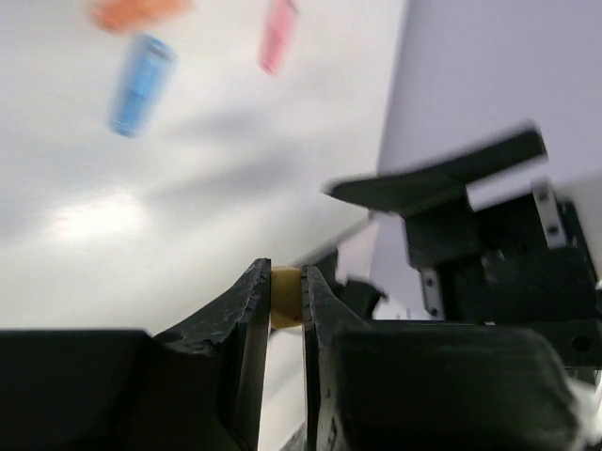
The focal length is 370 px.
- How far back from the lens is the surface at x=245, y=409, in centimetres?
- It's 8.4 centimetres away.
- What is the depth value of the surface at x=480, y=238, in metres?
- Estimated at 0.230 metres.
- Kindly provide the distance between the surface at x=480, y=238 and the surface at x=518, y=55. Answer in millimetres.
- Best guess: 564 millimetres.
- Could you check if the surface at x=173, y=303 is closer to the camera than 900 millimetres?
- yes
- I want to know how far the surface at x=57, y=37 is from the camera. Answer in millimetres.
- Close to 256 millimetres.
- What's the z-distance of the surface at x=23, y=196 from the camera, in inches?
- Somewhere near 10.6 inches.
